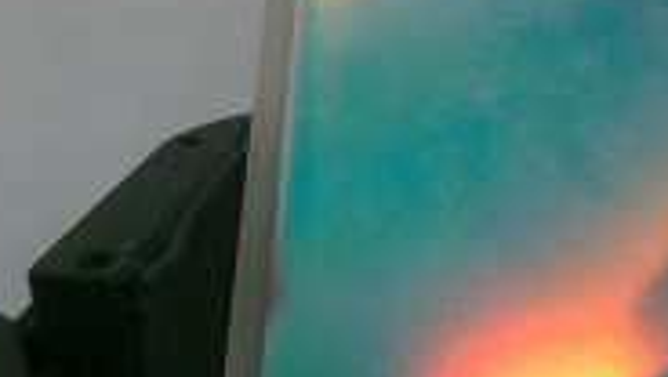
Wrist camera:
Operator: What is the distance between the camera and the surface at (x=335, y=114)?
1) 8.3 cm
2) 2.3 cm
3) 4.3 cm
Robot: 1
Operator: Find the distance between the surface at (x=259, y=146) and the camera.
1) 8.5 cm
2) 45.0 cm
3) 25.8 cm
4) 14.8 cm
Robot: 1
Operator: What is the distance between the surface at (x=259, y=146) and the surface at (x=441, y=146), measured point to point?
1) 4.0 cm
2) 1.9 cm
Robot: 2
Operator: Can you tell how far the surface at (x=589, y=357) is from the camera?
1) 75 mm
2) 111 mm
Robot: 1
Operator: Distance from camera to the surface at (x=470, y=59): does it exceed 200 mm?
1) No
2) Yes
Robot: 1
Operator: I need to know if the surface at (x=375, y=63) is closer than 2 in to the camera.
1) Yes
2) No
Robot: 2
